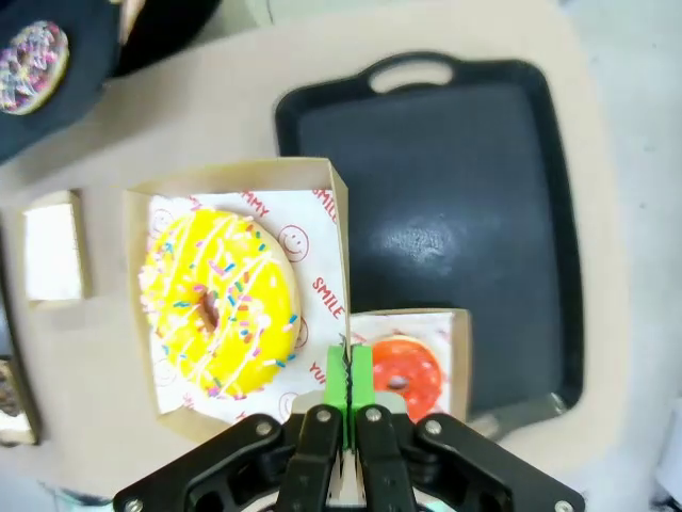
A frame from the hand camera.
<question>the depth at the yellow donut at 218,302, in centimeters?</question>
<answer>17 centimeters</answer>
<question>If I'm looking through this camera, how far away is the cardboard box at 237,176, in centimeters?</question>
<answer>17 centimeters</answer>
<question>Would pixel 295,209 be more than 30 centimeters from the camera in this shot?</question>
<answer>No</answer>
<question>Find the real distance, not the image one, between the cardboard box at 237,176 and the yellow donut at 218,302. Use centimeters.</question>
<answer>6 centimeters</answer>
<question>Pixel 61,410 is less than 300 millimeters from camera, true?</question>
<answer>No</answer>
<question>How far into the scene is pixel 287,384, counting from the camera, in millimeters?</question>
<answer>180 millimeters</answer>
